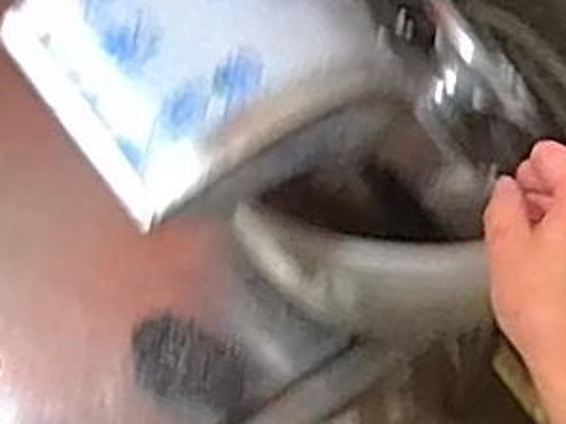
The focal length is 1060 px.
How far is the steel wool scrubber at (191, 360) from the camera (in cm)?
78.2
